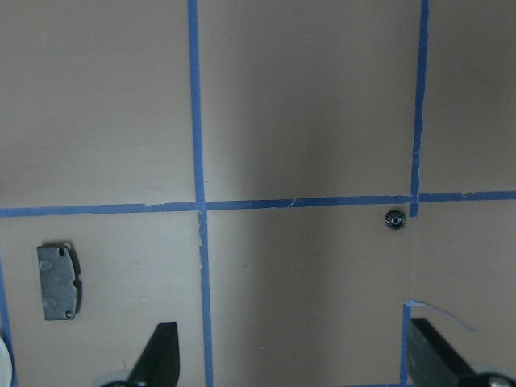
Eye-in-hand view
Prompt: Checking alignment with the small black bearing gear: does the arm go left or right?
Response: Right.

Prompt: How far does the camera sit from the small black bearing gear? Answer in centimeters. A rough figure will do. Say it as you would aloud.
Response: Forty-three centimetres.

